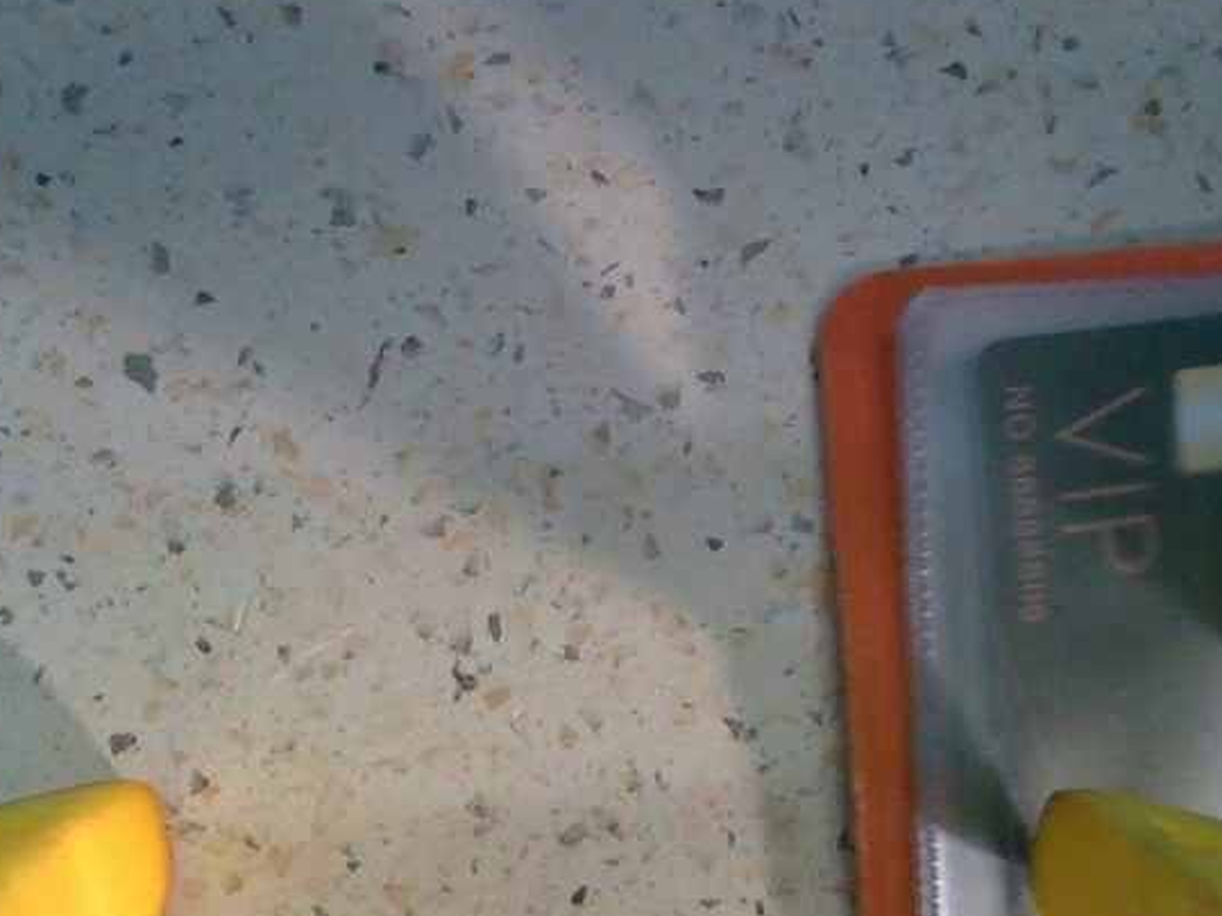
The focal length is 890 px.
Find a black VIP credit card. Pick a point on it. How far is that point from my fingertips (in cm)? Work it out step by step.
Where the fingertips would meet: pixel (594, 837), depth ≈ 9.3 cm
Black VIP credit card: pixel (1143, 452), depth ≈ 9.8 cm
Forward = object depth - fingertip depth = 9.8 - 9.3 = 0.5 cm
Right of the fingertips ≈ 6.1 cm
Down from the fingertips ≈ -4.1 cm
Total distance = sqrt(forward^2 + right^2 + down^2) = sqrt(0.5^2 + 6.1^2 + (-4.1)^2) = 7.4 cm
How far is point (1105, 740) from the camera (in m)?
0.099
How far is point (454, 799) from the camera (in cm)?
9.7
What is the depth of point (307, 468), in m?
0.095
